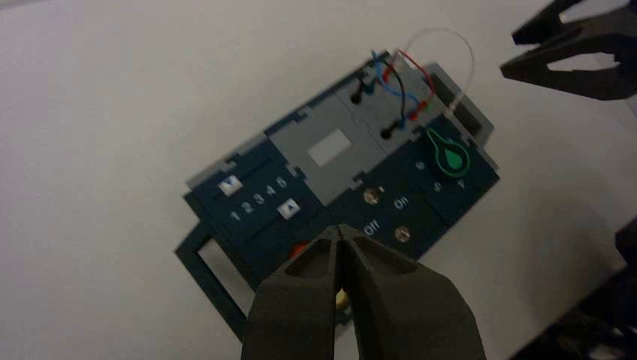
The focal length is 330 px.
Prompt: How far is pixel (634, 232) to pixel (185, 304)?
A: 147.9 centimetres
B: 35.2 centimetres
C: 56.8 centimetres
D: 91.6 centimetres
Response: C

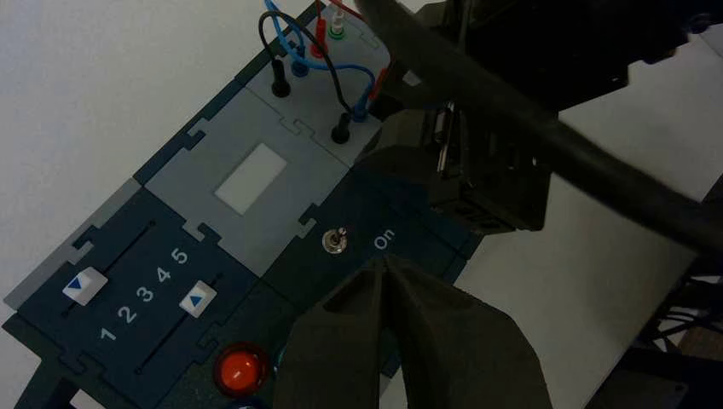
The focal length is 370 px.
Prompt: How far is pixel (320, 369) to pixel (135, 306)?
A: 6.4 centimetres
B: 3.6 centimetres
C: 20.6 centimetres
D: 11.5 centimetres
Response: C

